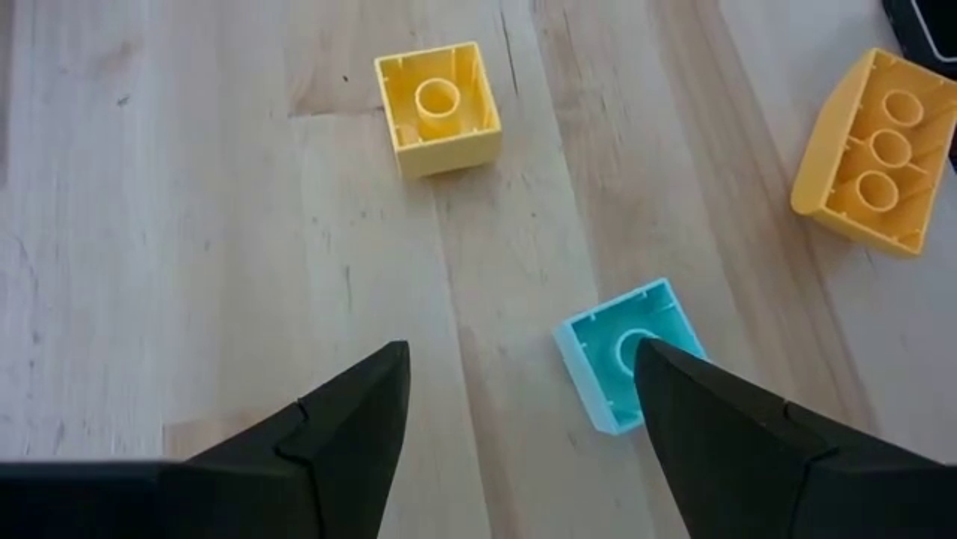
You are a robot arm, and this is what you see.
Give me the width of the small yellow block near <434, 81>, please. 3.1 cm
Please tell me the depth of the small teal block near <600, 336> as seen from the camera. 13.0 cm
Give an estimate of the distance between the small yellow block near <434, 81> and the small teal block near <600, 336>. 8.7 cm
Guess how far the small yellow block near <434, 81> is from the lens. 14.2 cm
